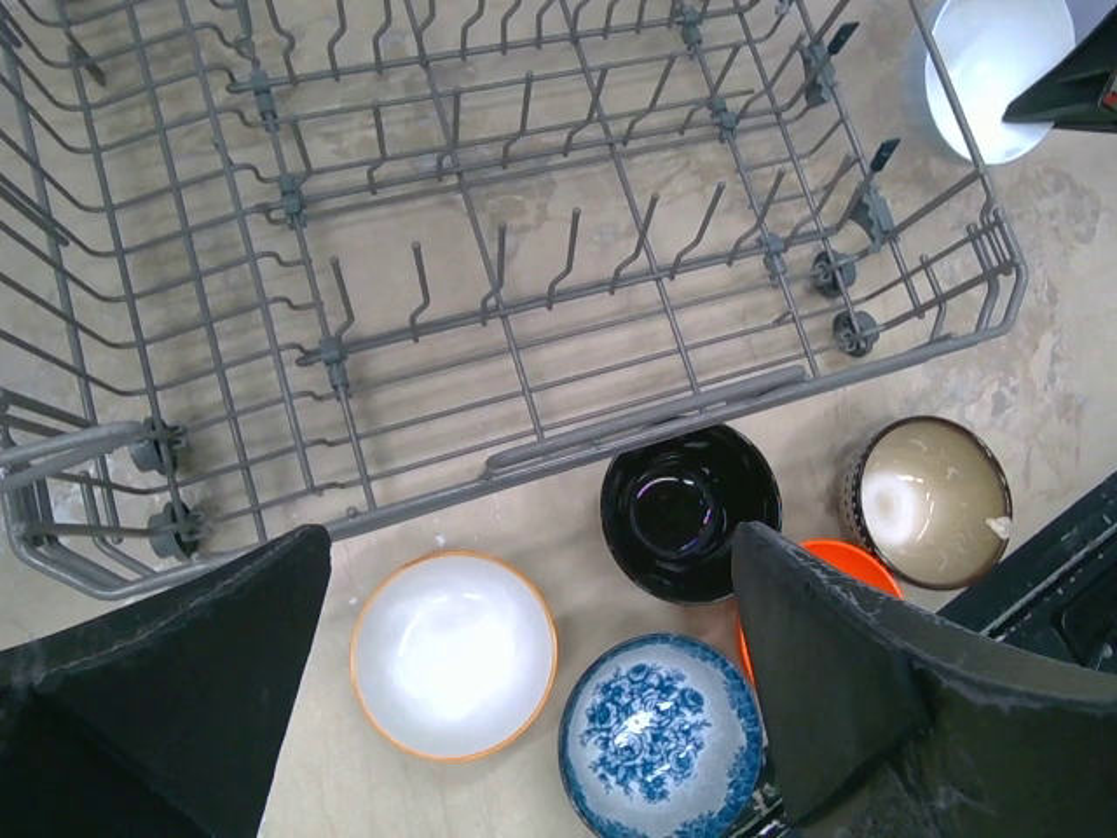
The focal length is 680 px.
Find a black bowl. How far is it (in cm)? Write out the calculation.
Position in the image: (676, 496)
Endpoints: (610, 546), (780, 493)
Span in pixels = sqrt((780 - 610)**2 + (546 - 493)**2) = 178 px
True span ~ 11.0 cm
Distance from the camera = focal length * true span / span in pixels = 680 * 11.0 / 178 = 42.0 cm
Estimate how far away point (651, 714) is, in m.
0.42
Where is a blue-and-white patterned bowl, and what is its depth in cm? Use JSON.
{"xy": [660, 742], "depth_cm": 42.3}
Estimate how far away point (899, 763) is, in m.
0.08
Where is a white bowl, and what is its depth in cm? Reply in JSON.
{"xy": [456, 645], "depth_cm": 41.3}
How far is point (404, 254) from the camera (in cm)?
46.5
